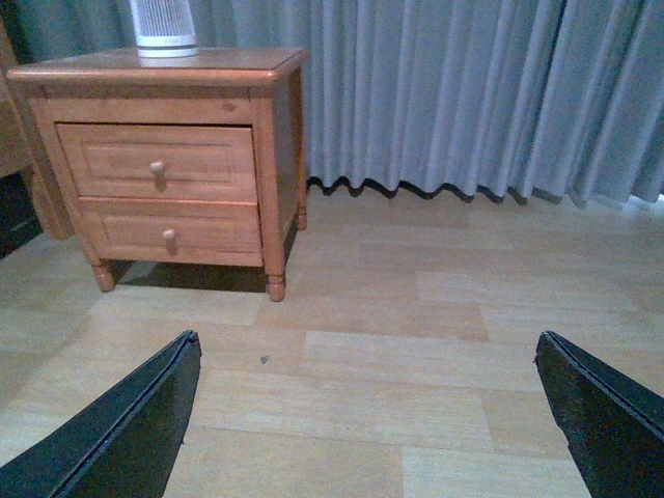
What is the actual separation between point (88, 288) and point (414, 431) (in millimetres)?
826

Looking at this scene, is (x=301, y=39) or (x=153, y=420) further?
(x=301, y=39)

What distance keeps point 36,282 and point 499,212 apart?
1357 millimetres

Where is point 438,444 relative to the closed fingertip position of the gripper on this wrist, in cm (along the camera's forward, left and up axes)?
(54.9, -16.0, -27.9)

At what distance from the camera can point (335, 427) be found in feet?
2.221

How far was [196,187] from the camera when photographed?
0.799 m

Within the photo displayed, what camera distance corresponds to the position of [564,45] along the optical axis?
1.047 meters

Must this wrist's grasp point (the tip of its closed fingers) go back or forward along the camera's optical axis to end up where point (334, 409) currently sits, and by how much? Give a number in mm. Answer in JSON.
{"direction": "forward", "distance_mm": 608}

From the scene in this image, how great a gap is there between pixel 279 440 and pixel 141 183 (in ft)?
1.779

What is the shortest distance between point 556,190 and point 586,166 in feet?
0.379

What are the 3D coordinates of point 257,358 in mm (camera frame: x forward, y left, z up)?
(811, 146, -205)

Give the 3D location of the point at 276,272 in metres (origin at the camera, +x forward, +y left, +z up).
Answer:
(0.905, 0.122, -0.040)

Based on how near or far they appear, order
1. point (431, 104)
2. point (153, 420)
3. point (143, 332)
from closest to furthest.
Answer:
point (153, 420) < point (143, 332) < point (431, 104)

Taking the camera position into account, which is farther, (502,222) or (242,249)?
(502,222)

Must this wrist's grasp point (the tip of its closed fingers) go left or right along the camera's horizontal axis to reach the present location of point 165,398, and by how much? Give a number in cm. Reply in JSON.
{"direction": "left", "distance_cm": 4.1}

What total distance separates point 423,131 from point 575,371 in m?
1.233

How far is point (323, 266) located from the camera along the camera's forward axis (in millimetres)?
1094

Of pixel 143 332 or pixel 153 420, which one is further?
pixel 143 332

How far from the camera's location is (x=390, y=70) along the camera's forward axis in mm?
1123

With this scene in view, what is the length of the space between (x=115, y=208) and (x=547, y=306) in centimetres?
96.8

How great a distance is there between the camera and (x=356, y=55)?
3.601ft

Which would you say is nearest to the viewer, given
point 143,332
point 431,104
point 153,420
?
point 153,420

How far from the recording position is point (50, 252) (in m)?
1.162

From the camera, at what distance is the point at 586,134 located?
4.005ft

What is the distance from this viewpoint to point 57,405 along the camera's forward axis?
2.308 feet

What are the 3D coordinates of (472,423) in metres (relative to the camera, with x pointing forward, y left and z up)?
(0.683, -0.233, -0.283)

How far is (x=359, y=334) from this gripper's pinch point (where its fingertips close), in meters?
0.788
